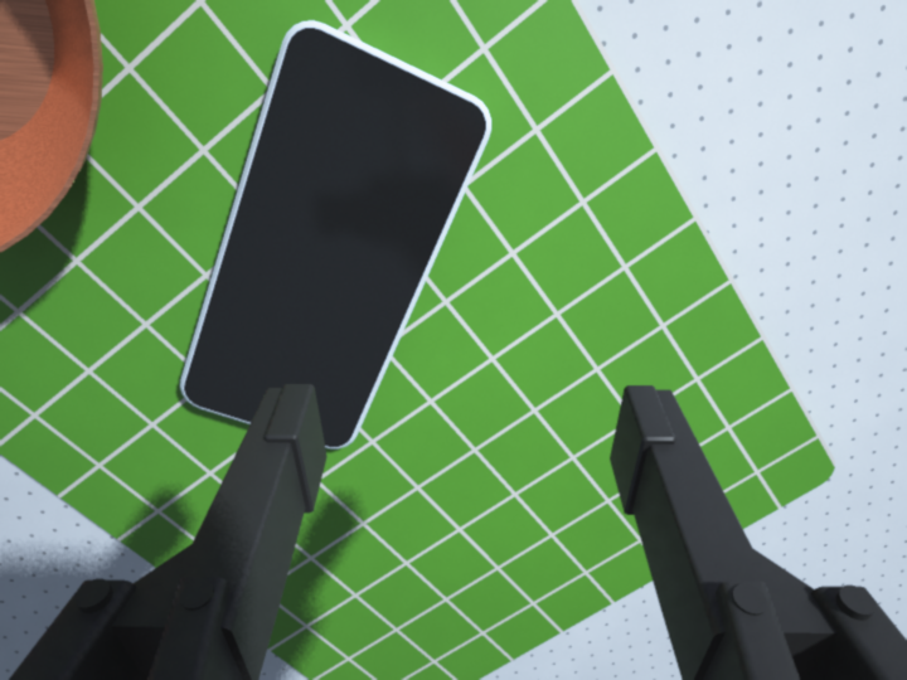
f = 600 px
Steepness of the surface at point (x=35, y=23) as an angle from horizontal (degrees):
0
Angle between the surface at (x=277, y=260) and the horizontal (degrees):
0
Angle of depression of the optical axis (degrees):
65
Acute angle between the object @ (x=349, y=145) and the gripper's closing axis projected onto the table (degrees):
66
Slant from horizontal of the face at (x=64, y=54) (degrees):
44
